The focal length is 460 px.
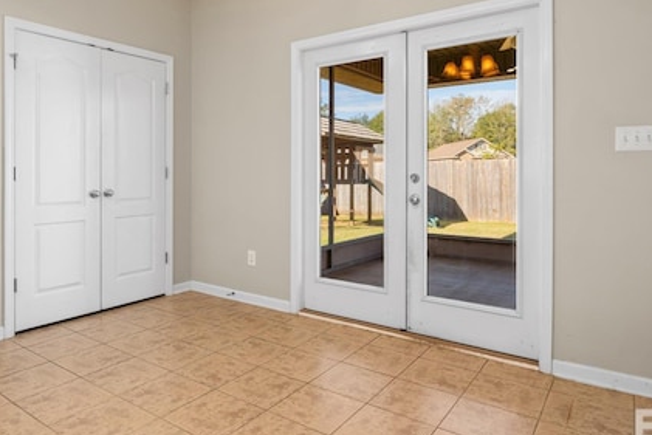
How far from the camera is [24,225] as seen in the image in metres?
3.13

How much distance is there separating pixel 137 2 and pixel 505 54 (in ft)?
9.87

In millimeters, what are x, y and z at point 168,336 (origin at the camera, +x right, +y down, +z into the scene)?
(-1110, 820, 3202)

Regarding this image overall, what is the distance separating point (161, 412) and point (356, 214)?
1926 millimetres

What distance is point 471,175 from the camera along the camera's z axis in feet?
9.86

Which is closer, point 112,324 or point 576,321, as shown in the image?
point 576,321

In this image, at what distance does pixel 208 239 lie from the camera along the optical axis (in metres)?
4.28

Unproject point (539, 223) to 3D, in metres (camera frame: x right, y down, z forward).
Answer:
(1.23, 0.02, 2.78)

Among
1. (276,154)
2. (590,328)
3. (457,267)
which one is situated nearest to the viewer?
(590,328)

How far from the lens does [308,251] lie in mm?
3751

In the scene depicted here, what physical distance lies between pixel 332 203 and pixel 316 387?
4.96 feet

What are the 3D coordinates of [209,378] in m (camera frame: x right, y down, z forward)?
(-0.65, 0.88, 2.59)

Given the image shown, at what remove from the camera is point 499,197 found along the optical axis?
2.94 meters

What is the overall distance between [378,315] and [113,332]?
1913mm

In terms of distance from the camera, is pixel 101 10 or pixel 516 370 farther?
pixel 101 10

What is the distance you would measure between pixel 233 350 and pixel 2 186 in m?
1.93

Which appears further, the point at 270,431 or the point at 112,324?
the point at 112,324

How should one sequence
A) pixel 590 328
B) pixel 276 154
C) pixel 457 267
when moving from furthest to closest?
pixel 276 154 → pixel 457 267 → pixel 590 328

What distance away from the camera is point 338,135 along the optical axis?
3563 millimetres

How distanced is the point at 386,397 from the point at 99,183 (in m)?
2.69

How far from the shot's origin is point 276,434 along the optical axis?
2077 mm

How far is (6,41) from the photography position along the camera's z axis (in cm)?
291

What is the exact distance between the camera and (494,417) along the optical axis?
2277mm
